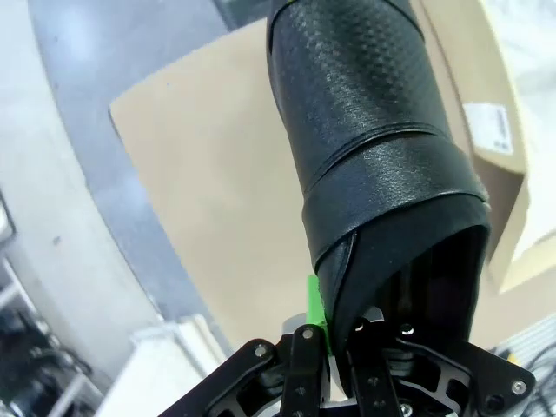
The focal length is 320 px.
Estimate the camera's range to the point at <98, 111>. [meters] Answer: 1.277 m.
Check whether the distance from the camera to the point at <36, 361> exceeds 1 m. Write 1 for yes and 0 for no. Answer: 1
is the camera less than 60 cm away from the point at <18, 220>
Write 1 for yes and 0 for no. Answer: 0
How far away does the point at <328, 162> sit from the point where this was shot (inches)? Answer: 4.1 in.
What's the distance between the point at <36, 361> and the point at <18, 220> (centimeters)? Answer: 98.8 cm.
